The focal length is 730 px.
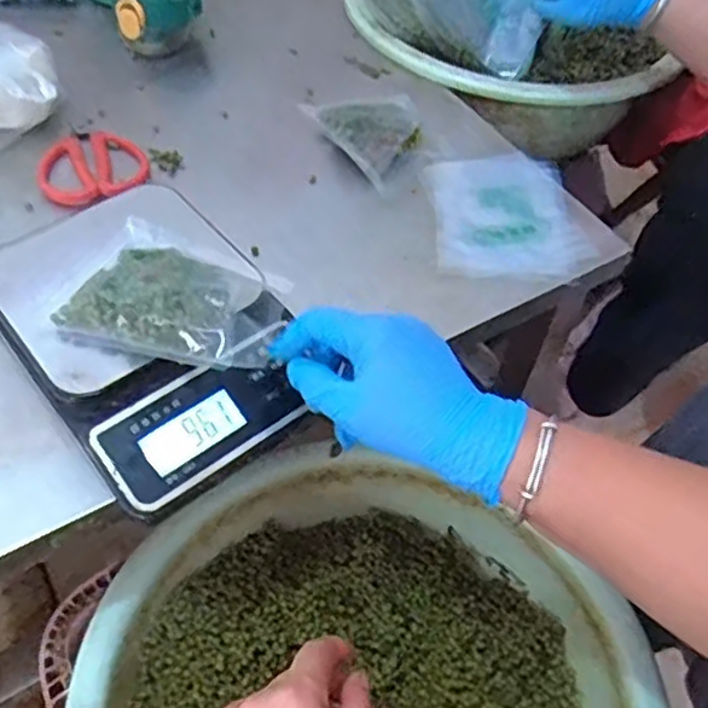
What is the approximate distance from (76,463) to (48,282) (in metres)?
0.119

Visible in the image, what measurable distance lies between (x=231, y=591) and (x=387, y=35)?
544mm

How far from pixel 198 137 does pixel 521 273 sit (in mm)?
314

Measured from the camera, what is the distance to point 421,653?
0.569m

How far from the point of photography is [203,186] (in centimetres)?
62.2

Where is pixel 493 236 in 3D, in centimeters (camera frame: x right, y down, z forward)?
(11.2, -9.4, 58.5)

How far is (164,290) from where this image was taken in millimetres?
431

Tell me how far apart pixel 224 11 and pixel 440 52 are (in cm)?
24.1

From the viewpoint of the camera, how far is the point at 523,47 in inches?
28.32

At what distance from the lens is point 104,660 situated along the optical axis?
0.487m

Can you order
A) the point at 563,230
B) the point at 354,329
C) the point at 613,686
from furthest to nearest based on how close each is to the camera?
the point at 563,230
the point at 613,686
the point at 354,329

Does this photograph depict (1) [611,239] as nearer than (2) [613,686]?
No

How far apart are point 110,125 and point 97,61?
95mm

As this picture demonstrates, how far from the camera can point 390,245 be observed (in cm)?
57.1

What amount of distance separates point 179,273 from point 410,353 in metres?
0.147

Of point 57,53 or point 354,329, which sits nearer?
point 354,329

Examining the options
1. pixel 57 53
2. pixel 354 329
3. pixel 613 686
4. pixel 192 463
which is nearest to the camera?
pixel 354 329

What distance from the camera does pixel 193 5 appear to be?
72.4 centimetres

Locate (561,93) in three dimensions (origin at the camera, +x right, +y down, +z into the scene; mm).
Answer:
(199, -251, 703)

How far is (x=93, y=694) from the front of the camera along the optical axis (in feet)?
1.554

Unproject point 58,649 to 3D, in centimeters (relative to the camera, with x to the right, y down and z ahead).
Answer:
(-20.1, 20.1, 49.8)

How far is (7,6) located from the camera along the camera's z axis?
2.538 ft
